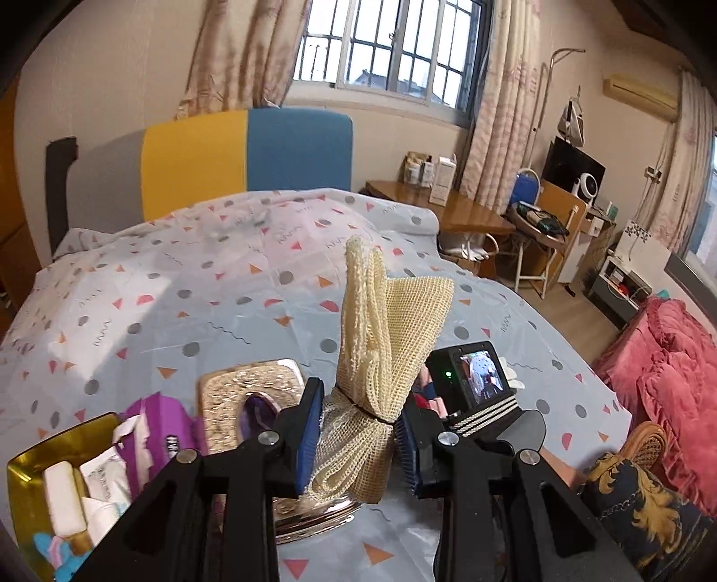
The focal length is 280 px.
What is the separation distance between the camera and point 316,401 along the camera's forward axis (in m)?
0.101

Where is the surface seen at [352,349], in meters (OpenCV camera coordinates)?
(-0.001, 0.014, 0.108)

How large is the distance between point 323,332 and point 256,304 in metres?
0.141

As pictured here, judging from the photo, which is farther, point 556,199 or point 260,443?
point 556,199

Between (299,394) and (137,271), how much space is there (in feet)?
1.692

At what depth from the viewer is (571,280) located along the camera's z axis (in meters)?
1.788

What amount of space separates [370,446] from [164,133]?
1.036 meters

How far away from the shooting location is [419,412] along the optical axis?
3.72 inches

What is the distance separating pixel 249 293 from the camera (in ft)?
1.664

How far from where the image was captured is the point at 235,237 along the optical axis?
649 millimetres

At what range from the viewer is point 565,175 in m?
1.528

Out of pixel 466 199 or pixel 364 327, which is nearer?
pixel 364 327

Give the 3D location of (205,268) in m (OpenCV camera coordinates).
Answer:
(-0.345, -0.102, 0.560)

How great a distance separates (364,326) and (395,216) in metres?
0.756

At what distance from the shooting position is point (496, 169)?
1.172 metres

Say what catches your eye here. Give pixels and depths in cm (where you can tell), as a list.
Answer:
- ornate silver box [251,381]: 24.6 cm
- red quilt [672,366]
- gold tray [27,466]
- dark cushion [636,506]
- patterned bed cover [179,291]: 48.3 cm
- purple tissue pack [157,425]: 15.5 cm

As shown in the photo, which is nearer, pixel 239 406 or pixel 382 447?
pixel 382 447

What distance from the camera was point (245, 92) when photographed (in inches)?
27.86
